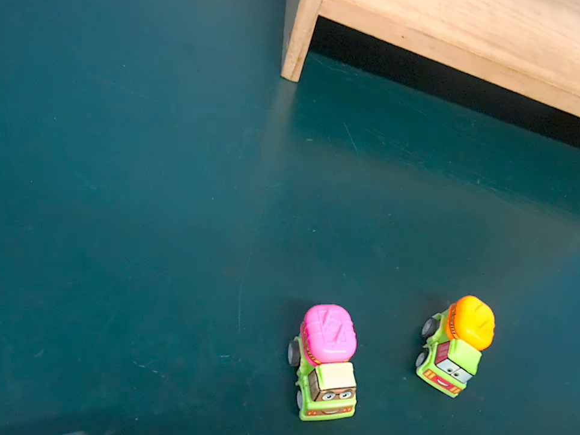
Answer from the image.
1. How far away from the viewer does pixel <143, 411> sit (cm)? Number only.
18
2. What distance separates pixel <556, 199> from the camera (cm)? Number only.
36
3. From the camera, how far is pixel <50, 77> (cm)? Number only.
28
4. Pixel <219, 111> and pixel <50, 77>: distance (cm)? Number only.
10
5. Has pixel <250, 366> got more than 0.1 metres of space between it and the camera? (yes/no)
Yes
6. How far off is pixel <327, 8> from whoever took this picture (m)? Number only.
0.30
